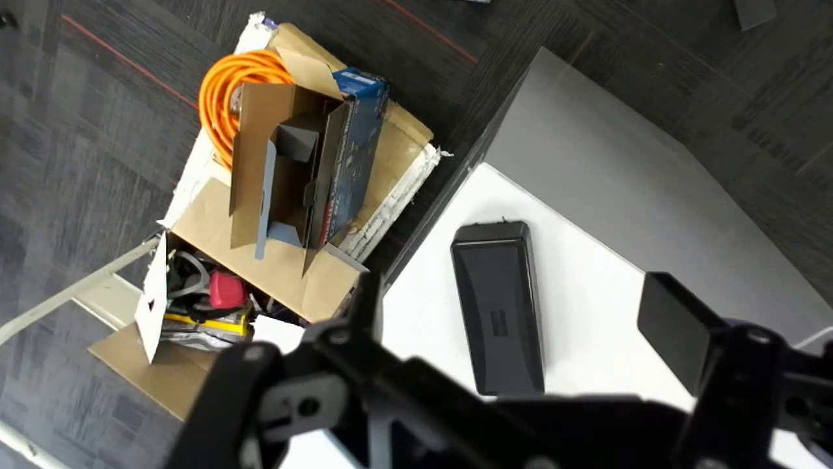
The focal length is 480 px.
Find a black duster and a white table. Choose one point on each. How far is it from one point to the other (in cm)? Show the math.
Black duster: pixel (498, 306), depth ≈ 31.3 cm
White table: pixel (586, 306), depth ≈ 32.3 cm
Offset in the image plane ≈ 6.1 cm
Depth offset = 32.3 - 31.3 = 1.0 cm
Total distance = sqrt(offset in the image plane^2 + depth offset^2) = sqrt(6.1^2 + 1.0^2) = 6.2 cm
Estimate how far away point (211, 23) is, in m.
1.246
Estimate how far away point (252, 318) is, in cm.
126.4
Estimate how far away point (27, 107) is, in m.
1.491
